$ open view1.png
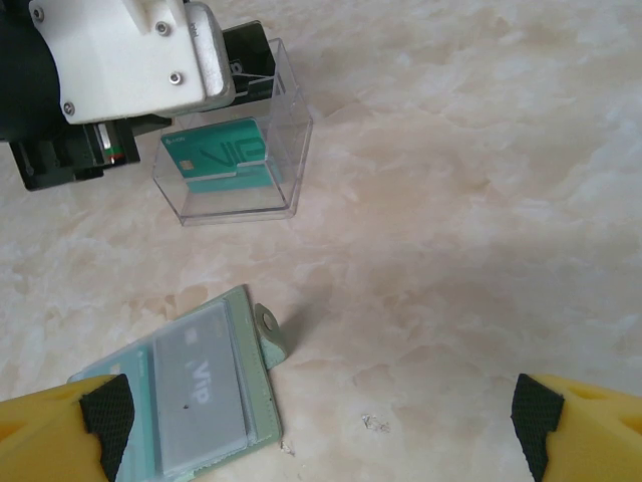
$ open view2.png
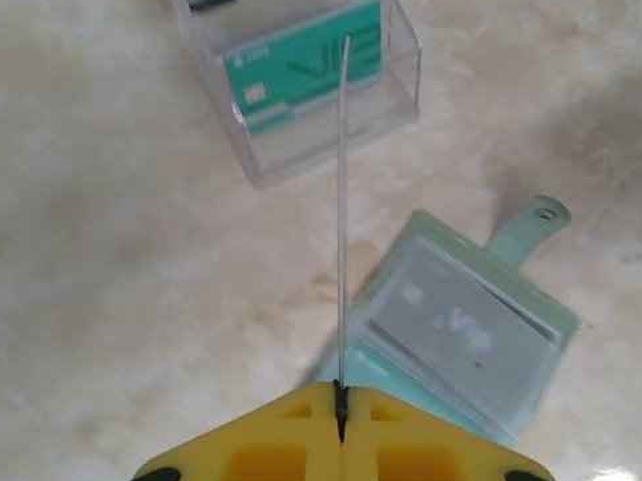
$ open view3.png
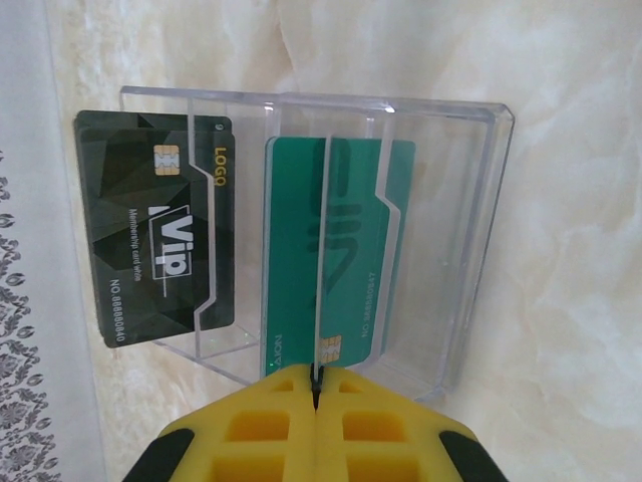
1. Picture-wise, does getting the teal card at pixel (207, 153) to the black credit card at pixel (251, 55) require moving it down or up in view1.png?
Up.
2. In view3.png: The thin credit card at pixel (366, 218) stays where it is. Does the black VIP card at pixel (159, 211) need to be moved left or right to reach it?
Right.
